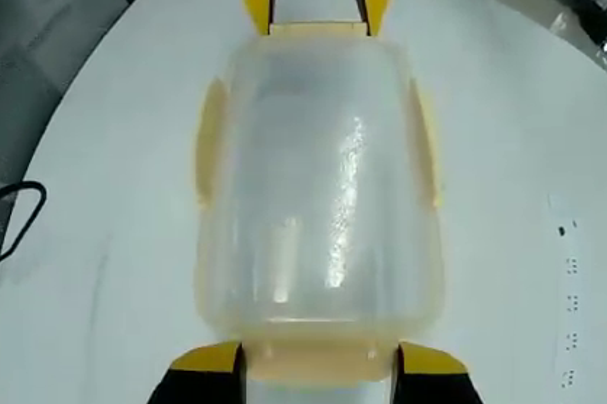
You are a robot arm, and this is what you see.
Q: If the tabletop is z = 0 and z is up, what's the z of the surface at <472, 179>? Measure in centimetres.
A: Its height is 0.0 cm.
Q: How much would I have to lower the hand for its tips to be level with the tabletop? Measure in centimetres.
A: I'd estimate 8.5 cm.
